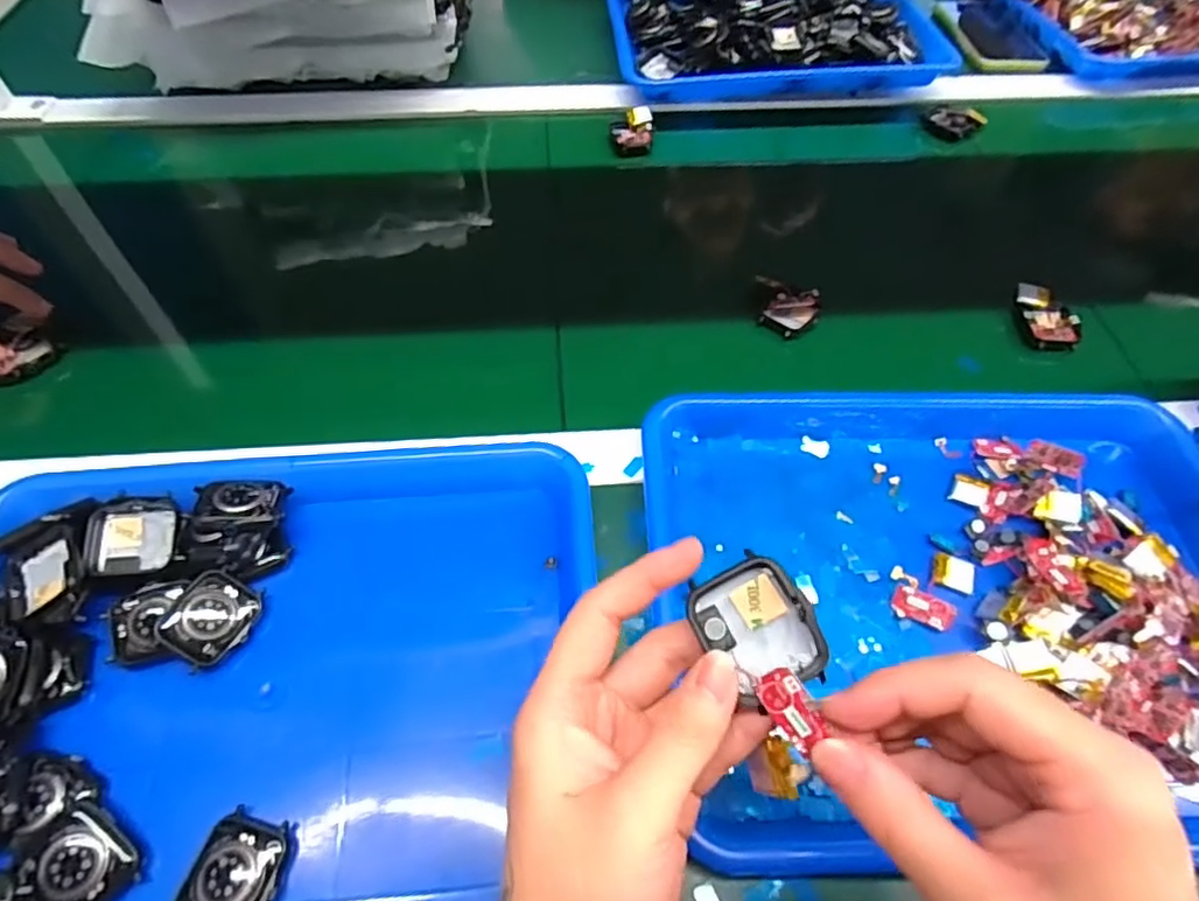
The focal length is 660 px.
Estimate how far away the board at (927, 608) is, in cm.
35.6
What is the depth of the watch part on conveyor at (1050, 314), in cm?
49.5
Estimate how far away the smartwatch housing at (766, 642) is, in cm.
22.7
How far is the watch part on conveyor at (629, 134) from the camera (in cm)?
62.6
